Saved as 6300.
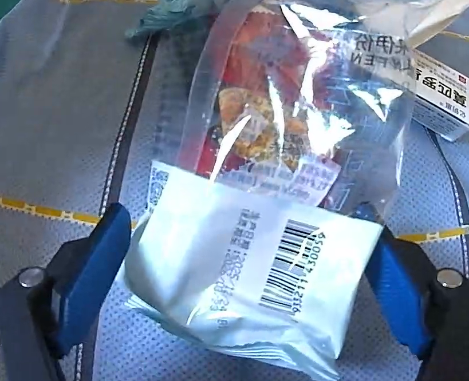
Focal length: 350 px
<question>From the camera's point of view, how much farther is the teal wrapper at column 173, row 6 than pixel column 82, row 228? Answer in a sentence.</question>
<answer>The teal wrapper at column 173, row 6 is farther by 3.0 cm.</answer>
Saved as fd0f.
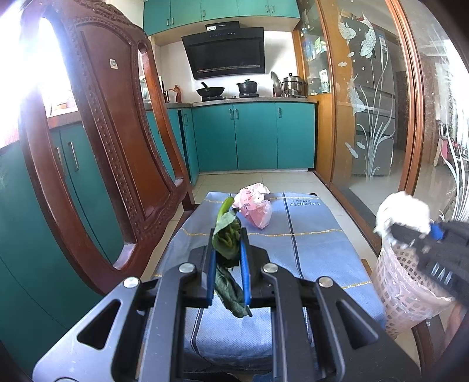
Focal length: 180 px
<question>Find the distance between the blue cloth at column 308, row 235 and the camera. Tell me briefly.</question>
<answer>Roughly 36.4 cm from the viewpoint.</answer>
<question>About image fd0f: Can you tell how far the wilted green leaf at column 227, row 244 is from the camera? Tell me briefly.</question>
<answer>Roughly 10.3 cm from the viewpoint.</answer>
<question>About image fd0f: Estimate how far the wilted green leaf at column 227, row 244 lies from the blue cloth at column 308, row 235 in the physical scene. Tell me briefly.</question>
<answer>Roughly 32.5 cm.</answer>
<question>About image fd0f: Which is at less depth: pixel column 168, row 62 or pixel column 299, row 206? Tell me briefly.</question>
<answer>Pixel column 299, row 206, it seems.</answer>
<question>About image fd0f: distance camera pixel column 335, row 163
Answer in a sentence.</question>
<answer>Pixel column 335, row 163 sits about 132.3 cm away.</answer>
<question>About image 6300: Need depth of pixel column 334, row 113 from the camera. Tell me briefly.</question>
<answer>Somewhere near 10.0 cm.</answer>
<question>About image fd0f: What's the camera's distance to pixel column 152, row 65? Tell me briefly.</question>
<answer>Maybe 38.1 cm.</answer>
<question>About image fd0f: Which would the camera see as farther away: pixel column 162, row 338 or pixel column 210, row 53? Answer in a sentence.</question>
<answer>It would be pixel column 210, row 53.</answer>
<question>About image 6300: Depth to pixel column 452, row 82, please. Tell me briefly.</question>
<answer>Approximately 15.8 cm.</answer>
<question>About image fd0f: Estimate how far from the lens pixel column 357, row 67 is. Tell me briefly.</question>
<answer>Somewhere near 70.8 cm.</answer>
